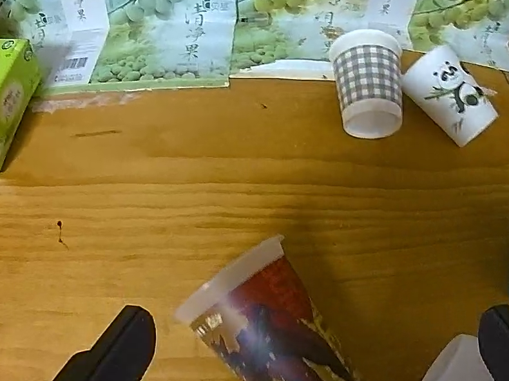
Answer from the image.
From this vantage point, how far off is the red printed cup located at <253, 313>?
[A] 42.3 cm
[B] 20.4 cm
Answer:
B
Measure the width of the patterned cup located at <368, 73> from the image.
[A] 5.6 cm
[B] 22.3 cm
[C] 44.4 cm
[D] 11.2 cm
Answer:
A
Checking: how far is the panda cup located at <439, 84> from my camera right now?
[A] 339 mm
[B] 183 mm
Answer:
A
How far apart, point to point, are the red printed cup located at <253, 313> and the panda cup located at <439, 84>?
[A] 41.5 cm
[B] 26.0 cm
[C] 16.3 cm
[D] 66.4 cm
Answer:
B
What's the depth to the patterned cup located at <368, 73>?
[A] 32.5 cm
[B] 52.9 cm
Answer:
A
